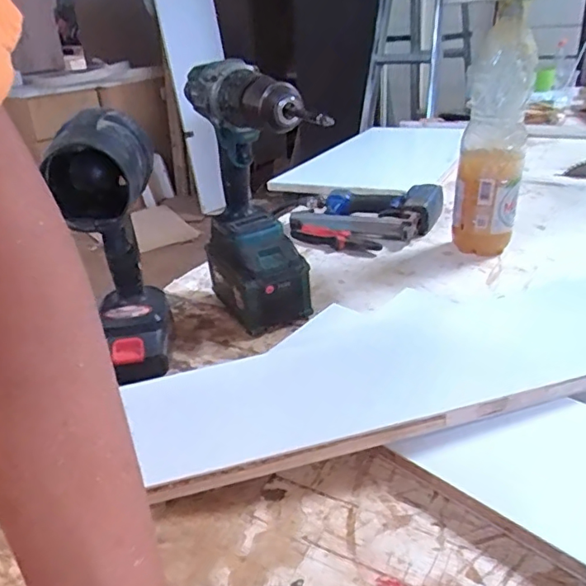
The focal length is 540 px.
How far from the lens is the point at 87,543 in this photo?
0.221 metres

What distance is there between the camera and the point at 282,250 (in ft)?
2.012

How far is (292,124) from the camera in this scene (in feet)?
1.495

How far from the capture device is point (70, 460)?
22.6 cm

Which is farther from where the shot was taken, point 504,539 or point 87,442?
point 504,539

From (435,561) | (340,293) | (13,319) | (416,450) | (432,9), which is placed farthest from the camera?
(432,9)

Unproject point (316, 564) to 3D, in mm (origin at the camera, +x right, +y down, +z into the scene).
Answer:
(15, 178, 356)

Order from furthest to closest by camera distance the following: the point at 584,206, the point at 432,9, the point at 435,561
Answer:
1. the point at 432,9
2. the point at 584,206
3. the point at 435,561

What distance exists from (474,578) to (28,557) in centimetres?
26.3

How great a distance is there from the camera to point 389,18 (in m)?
2.326

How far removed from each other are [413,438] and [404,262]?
0.402m

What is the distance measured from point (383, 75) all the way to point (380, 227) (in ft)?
6.739

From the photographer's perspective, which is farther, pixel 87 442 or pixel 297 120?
pixel 297 120

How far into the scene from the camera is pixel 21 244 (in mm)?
229

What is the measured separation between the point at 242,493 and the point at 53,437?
21.7cm

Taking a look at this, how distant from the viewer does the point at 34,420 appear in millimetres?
224

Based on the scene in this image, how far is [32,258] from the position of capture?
0.232 meters

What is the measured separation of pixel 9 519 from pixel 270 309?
40.5cm

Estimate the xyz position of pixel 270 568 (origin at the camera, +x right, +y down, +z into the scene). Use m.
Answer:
(-0.015, 0.180, 0.354)

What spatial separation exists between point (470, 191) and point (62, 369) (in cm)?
64.6

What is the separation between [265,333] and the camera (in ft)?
2.026

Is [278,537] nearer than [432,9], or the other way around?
[278,537]

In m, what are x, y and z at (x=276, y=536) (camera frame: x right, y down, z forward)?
(-0.011, 0.169, 0.377)
